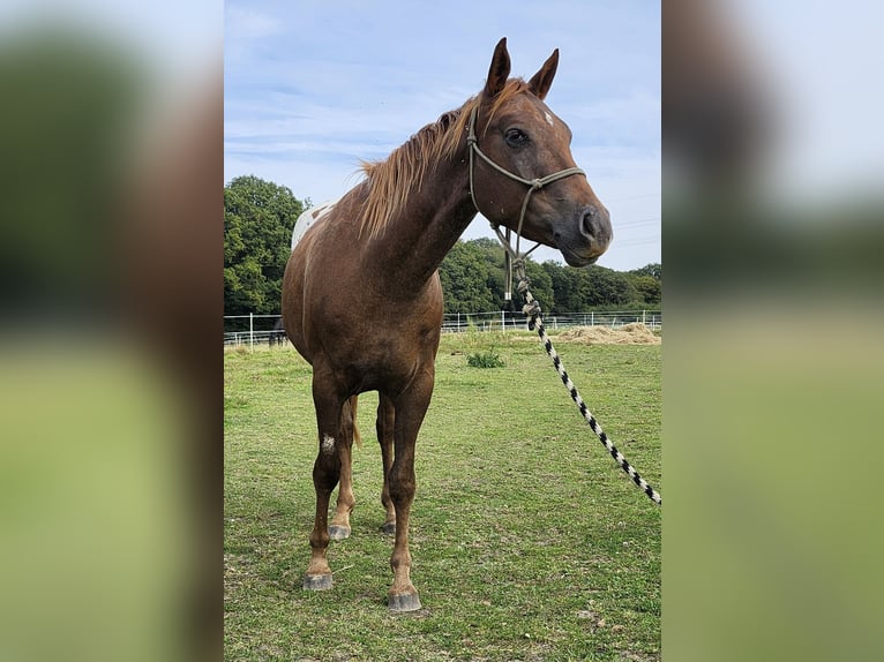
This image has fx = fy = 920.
the chestnut horse at (398,278)/the lead rope at (569,384) closer to camera: The lead rope
